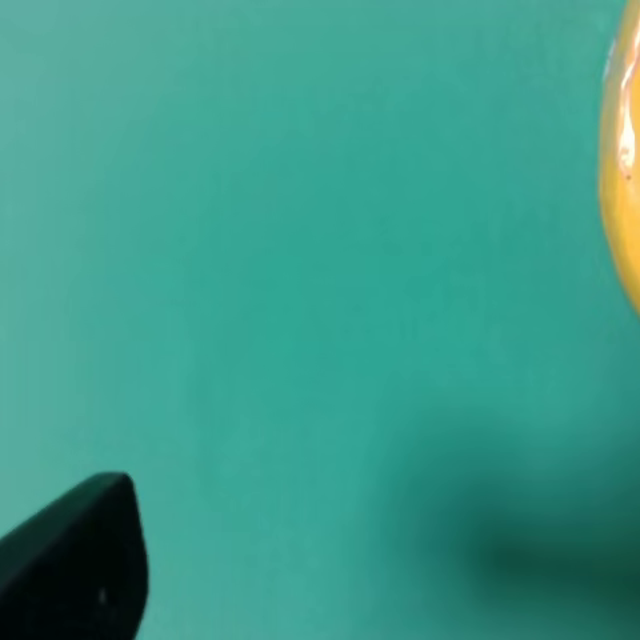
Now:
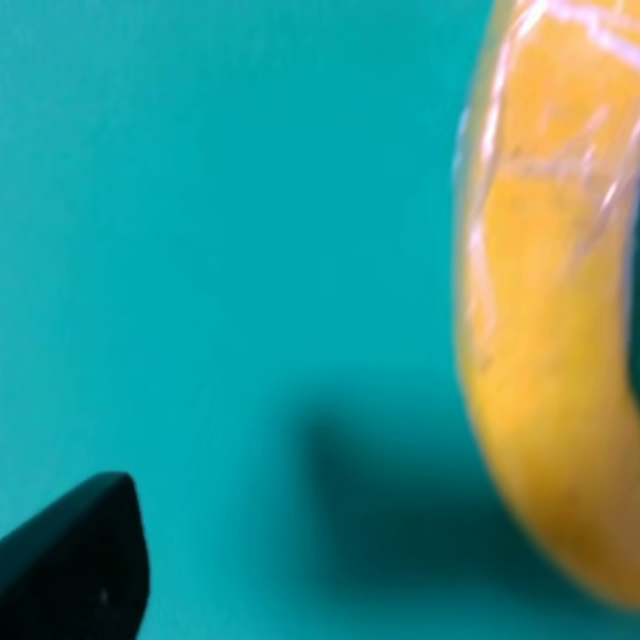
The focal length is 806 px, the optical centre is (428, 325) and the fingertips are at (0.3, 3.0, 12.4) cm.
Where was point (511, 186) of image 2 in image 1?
out of view
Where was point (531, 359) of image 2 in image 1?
out of view
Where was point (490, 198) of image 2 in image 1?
[635, 78]
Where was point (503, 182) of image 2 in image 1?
out of view
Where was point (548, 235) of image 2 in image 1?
out of view
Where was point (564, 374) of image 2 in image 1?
out of view
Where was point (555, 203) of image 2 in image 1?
out of view
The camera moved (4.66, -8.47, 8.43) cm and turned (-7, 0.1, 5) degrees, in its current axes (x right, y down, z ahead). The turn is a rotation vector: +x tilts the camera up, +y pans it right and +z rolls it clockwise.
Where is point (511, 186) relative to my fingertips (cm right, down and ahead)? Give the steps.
Match in image 1: out of view, so can't triangulate
Depth by eye ~ 15.2 cm
Right of the camera = (x - centre x) * depth / focal length = (511 - 428) * 15.2 / 806 = 1.6 cm
Down from the camera = (y - centre y) * depth / focal length = (186 - 325) * 15.2 / 806 = -2.6 cm
Offset = (right, down, depth) - fingertips = (1.6, -2.6, 15.2) - (0.3, 3.0, 12.4) = (1.3, -5.6, 2.8) cm
Would closing now pinch that exact spot? no
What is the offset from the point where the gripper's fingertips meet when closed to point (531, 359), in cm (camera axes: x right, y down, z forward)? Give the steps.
Match in image 1: out of view, so can't triangulate
Depth by eye ~ 16.1 cm
Right of the camera = (x - centre x) * depth / focal length = (531 - 428) * 16.1 / 806 = 2.1 cm
Down from the camera = (y - centre y) * depth / focal length = (359 - 325) * 16.1 / 806 = 0.7 cm
Offset = (right, down, depth) - fingertips = (2.1, 0.7, 16.1) - (0.3, 3.0, 12.4) = (1.8, -2.3, 3.7) cm
Would closing now pinch that exact spot? no
